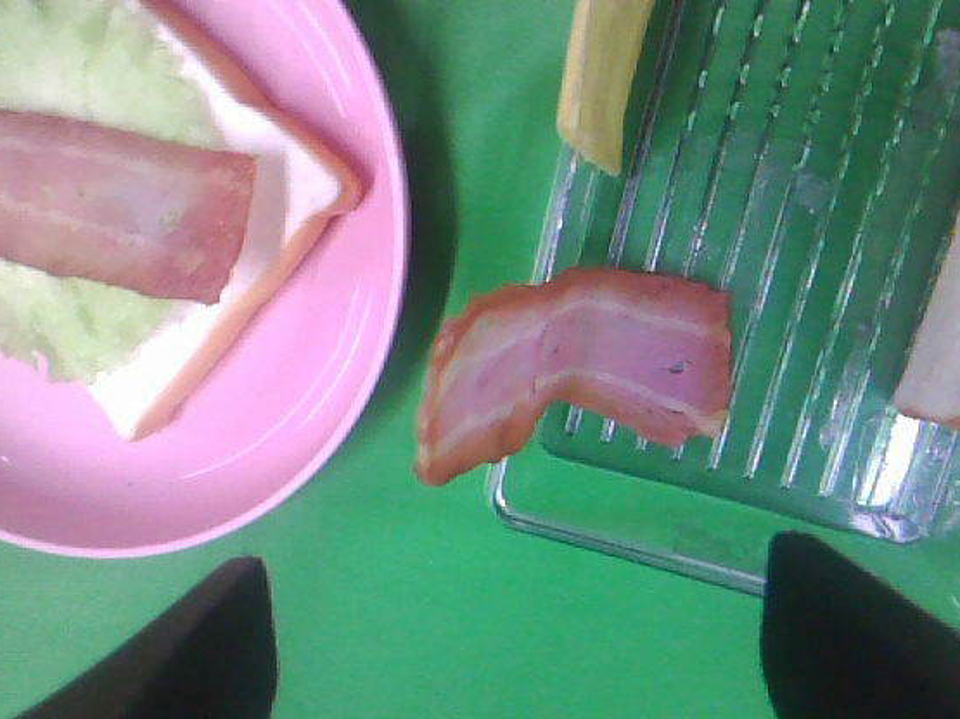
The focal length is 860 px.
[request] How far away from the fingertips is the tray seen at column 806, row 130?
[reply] Approximately 0.183m.
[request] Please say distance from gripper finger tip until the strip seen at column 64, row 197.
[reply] About 0.199m.
